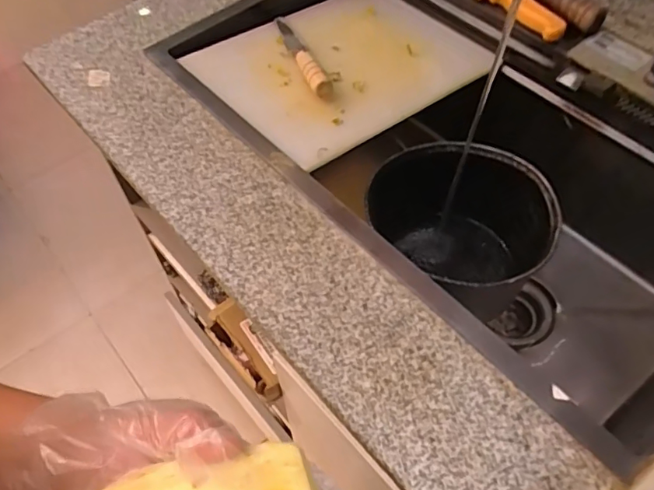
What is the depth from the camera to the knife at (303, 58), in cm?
69.8
